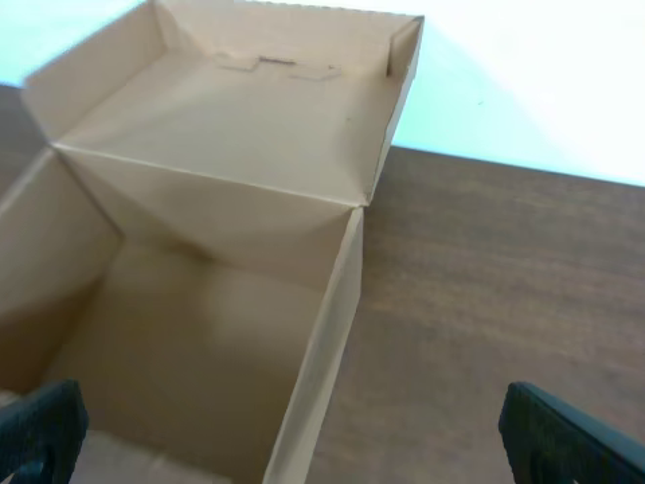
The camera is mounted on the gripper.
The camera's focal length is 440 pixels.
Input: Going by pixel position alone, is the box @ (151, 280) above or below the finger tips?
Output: In the image, the box @ (151, 280) is above the finger tips.
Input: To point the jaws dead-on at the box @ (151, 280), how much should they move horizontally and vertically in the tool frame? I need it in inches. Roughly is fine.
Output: Move 4 in to the left and 3 in down.
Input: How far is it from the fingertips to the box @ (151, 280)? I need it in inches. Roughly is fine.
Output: About 10 in from the box @ (151, 280).
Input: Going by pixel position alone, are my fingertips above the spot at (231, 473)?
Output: Yes.
